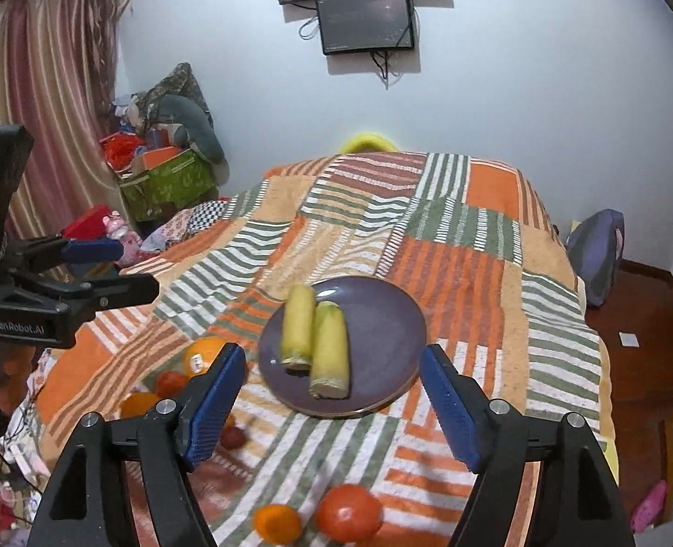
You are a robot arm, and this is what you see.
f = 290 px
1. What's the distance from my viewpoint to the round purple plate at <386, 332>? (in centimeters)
Approximately 32.0 cm.
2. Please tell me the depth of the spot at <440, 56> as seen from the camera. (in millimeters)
Approximately 889 mm.
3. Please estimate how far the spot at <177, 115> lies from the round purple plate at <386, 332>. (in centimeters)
Approximately 162.8 cm.
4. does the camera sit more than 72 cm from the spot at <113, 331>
No.
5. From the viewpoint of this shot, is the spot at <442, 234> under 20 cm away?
No.
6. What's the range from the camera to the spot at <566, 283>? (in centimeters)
Approximately 36.6 cm.
